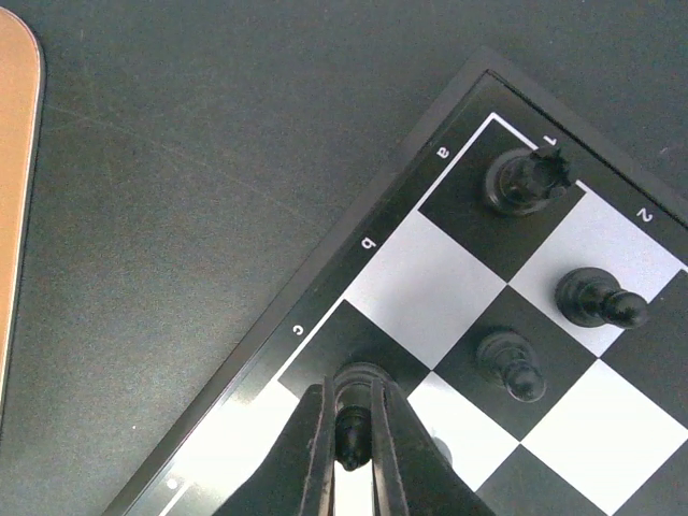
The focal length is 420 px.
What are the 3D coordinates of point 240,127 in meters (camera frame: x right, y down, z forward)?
(-0.032, -0.042, 0.135)

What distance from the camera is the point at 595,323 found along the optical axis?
10.6cm

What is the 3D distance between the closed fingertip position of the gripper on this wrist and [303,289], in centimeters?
3.7

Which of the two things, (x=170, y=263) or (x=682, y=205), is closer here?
(x=682, y=205)

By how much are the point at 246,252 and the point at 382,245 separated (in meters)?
0.047

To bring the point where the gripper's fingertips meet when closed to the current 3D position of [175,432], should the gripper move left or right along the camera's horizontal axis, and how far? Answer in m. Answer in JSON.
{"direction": "left", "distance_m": 0.053}

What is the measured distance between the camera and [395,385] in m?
0.089

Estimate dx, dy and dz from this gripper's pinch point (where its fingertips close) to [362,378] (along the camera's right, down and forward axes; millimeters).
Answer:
(3, -1, 16)

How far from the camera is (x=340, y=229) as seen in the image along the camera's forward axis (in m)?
0.118

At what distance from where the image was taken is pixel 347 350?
0.391 feet

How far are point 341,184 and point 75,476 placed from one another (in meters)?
0.141

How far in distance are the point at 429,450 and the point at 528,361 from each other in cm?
5.2

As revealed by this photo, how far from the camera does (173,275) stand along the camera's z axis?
14.1 centimetres

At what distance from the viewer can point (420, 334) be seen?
0.117 meters

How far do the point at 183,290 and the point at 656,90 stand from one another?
0.157 m

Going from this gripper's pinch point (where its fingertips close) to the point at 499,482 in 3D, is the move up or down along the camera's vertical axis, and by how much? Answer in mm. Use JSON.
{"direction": "down", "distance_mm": 29}

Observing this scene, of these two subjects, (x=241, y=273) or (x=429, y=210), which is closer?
(x=429, y=210)

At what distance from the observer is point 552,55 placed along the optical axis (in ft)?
0.404

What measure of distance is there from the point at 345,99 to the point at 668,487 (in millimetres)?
142

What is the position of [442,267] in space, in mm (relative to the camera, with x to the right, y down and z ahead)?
(28, 2, 115)

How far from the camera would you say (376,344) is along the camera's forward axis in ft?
0.387

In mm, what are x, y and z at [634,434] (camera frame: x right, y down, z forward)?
(80, 47, 112)

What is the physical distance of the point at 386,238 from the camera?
0.381 ft

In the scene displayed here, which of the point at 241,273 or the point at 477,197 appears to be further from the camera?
the point at 241,273

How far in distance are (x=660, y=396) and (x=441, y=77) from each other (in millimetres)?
108
